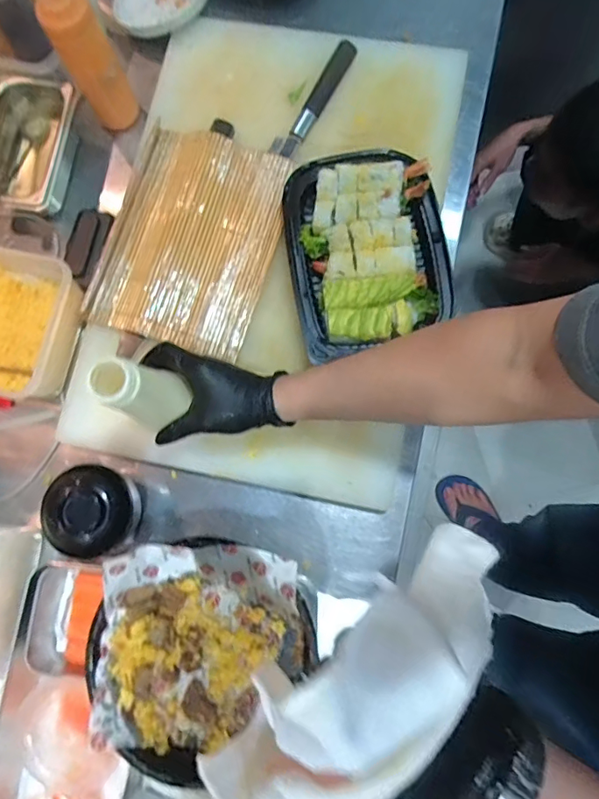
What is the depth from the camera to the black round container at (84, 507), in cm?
54.6
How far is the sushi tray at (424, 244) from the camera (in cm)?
58.9
